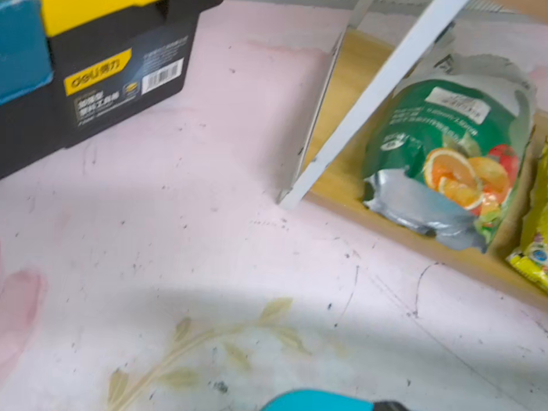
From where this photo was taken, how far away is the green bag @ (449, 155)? It's about 301 millimetres away.
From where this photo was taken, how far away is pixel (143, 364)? It's about 257 millimetres away.
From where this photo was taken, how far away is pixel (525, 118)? It's about 342 millimetres away.
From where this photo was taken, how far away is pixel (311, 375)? It's about 295 millimetres away.
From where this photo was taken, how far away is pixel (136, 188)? It's about 312 millimetres away.
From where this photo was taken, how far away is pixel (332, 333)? It's about 315 millimetres away.
